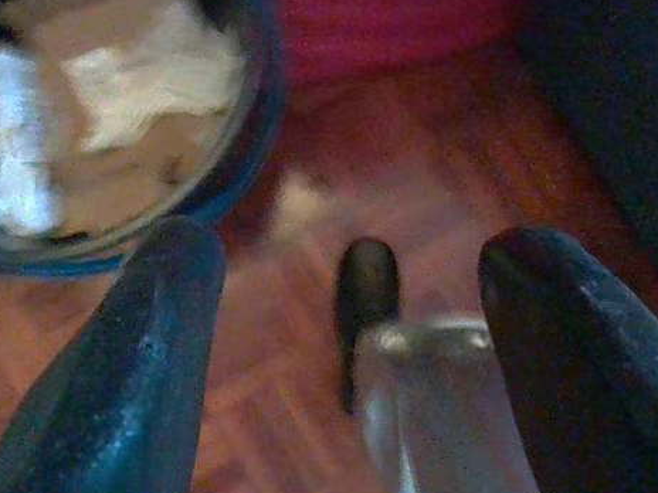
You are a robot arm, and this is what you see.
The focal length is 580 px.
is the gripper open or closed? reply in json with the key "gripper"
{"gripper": "open"}
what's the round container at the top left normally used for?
it looks like a bin, which is normally used for holding trash.
Is the wooden floor at (281, 448) at a shallower depth than the spot at pixel (526, 319)?
No
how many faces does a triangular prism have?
a triangular prism has five faces.
I need the actual distance from the dark bin at (258, 92) to the wooden floor at (281, 448), not the on-screen one. (Unit: cm) Leave out the unit.
38.8
So how far away from us is the dark bin at (258, 92) in this picture? (Unit: cm) Leave out the unit.
38.9
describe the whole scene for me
two dark gripper fingers point down towards a reddish-brown wooden floor, with a clear, shiny object and a dark rounded thing between them. at the top left is a round container with pale, crumpled-looking stuff inside, and there's something bright pink at the top. the picture is quite blurry and grainy.
